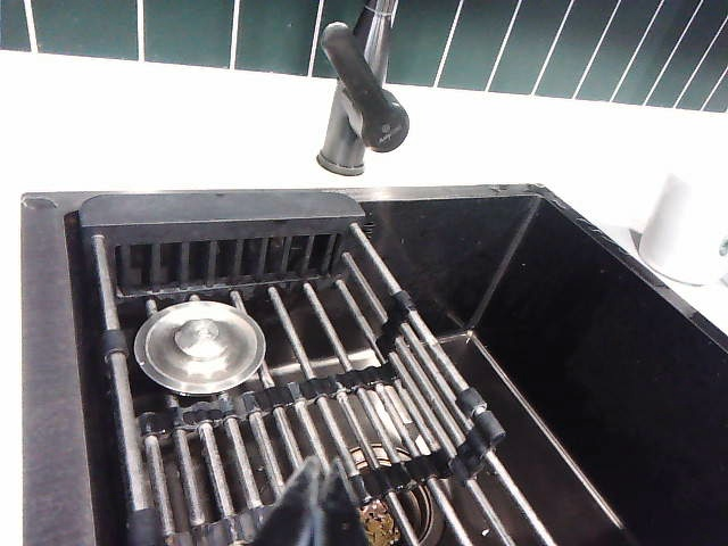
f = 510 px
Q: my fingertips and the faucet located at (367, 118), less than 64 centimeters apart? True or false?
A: true
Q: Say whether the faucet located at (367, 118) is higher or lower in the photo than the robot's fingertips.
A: higher
